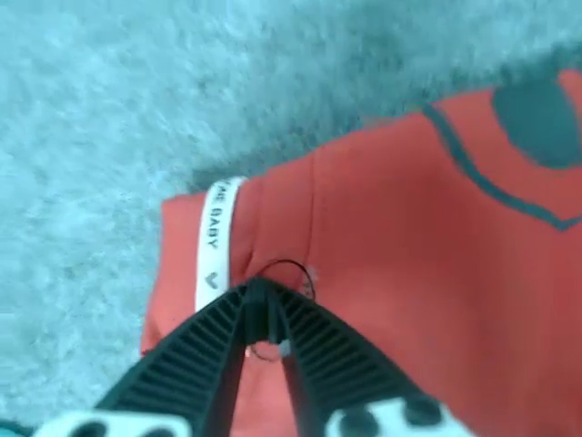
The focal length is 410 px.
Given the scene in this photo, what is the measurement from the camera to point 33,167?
0.158 m

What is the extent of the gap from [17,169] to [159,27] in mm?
77

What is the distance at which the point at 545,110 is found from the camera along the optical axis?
136 mm

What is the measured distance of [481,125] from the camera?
13.7cm

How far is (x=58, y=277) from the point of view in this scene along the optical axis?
0.529 ft

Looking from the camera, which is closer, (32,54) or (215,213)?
(215,213)

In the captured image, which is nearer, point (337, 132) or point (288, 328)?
point (288, 328)

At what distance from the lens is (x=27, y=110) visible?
156mm

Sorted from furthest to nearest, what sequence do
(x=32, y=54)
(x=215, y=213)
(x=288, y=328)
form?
(x=32, y=54)
(x=215, y=213)
(x=288, y=328)

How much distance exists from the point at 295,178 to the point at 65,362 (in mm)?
118

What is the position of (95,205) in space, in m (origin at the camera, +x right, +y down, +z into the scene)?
(-0.074, -0.005, 0.158)

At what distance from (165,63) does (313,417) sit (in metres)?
0.130

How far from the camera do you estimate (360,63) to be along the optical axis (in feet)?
0.483

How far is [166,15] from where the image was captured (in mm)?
150

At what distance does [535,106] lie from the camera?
0.449ft

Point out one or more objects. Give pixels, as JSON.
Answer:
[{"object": "red shirt", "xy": [436, 237]}, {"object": "white collar label", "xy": [216, 240]}]

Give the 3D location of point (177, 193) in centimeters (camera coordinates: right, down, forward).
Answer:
(-4.2, -1.0, 15.6)

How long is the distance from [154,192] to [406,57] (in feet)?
0.343
